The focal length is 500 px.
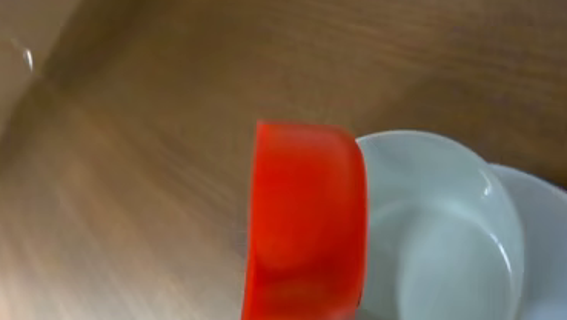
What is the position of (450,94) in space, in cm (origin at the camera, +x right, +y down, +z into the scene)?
(10.0, -3.9, 31.2)

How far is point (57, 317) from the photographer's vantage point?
0.484m

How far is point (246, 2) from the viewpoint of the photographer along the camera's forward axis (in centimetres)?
50.7

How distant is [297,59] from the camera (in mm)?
418

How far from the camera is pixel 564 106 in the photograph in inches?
10.47

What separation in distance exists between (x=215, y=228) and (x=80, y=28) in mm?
547

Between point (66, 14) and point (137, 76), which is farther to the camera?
point (66, 14)

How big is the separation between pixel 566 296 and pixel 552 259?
1.5cm

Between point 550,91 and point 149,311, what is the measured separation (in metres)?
0.323

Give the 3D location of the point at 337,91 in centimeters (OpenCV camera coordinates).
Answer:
(3.9, -4.9, 37.3)

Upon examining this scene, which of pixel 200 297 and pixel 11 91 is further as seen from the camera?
pixel 11 91

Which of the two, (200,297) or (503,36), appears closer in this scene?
(503,36)

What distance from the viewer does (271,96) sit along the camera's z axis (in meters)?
0.419

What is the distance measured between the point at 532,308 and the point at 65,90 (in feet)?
2.293

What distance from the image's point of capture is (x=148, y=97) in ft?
1.817

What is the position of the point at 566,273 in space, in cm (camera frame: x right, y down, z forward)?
(10.8, 4.4, 19.4)

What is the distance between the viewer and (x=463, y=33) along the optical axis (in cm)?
32.7

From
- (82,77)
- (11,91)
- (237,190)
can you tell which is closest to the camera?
(237,190)

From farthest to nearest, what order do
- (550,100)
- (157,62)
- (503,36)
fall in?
(157,62)
(503,36)
(550,100)

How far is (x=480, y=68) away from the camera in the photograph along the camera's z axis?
0.307 m

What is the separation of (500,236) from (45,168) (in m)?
0.612

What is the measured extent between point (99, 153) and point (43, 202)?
0.395 feet

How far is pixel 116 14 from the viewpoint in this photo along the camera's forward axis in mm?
717
